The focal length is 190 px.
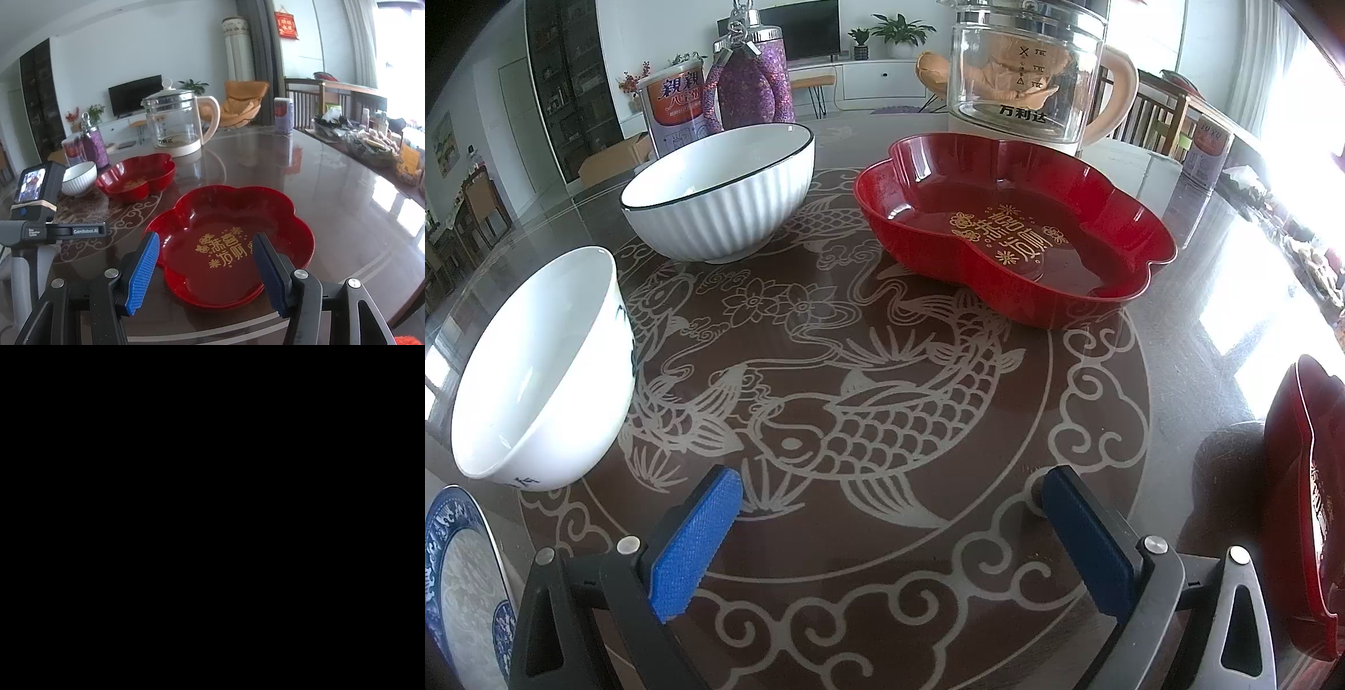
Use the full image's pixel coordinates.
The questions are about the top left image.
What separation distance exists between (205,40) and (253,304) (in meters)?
3.32

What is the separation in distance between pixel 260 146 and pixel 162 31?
2998mm

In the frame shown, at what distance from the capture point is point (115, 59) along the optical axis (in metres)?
2.41

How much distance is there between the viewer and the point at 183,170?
1.485 feet

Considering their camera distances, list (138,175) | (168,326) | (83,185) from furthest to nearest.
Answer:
(138,175)
(83,185)
(168,326)

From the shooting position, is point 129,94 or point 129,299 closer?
point 129,299

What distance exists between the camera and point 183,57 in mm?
2643

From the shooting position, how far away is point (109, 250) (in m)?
0.24

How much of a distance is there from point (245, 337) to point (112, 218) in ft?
0.94

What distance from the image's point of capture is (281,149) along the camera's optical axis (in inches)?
20.42

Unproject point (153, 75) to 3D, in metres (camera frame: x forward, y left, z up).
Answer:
(2.659, 0.906, 1.529)

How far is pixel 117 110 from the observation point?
2.72 m

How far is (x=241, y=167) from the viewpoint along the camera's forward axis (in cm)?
43.5

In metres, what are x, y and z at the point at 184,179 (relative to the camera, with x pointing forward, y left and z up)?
(0.418, 0.059, -0.013)

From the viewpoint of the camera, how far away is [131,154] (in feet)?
2.07

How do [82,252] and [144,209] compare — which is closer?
[82,252]

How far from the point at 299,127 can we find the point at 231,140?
194.7 centimetres
